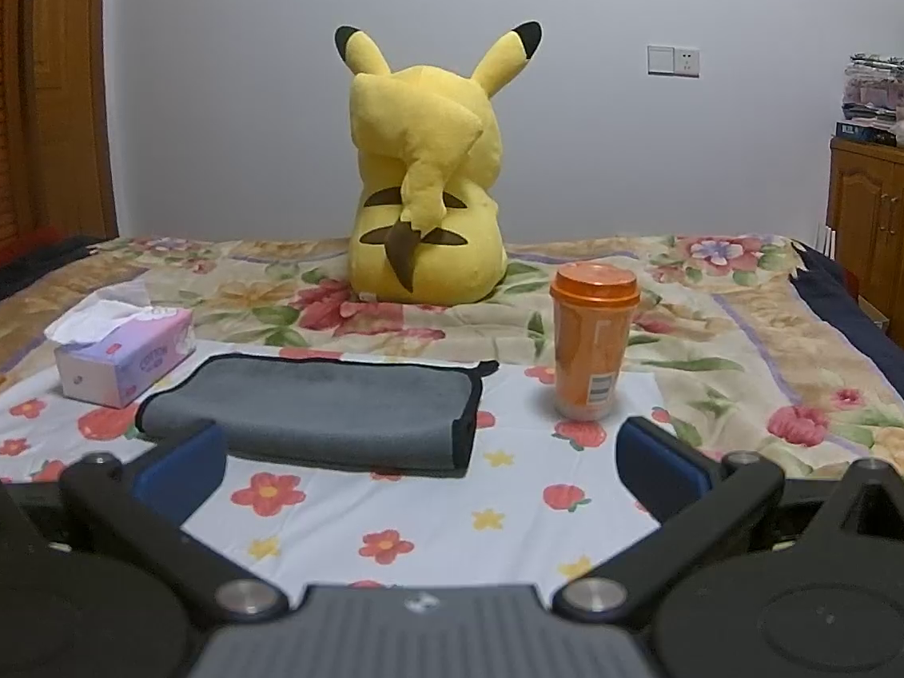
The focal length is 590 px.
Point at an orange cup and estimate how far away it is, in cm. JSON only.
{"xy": [596, 298], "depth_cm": 48.2}
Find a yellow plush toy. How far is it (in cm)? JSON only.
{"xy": [423, 125], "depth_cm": 78.4}
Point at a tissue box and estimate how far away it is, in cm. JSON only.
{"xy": [112, 371], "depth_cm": 51.6}
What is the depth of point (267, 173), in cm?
191.9
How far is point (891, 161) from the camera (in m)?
1.234
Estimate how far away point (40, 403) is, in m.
0.523
